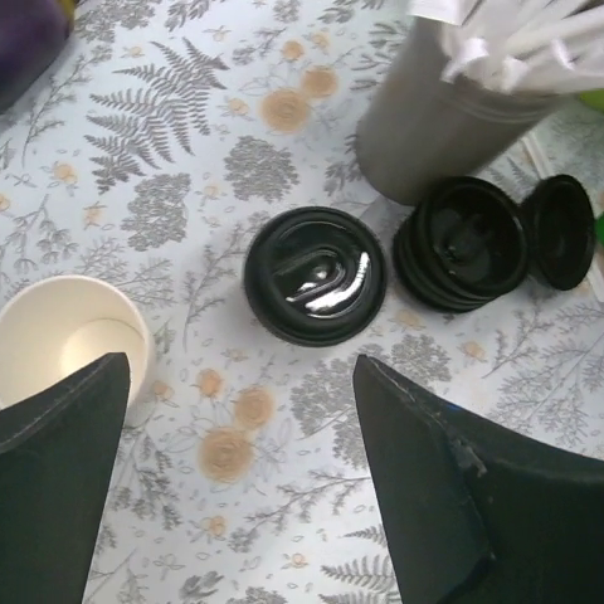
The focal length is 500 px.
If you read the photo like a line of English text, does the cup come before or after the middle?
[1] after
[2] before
[2]

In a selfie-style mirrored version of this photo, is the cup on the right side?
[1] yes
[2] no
[1]

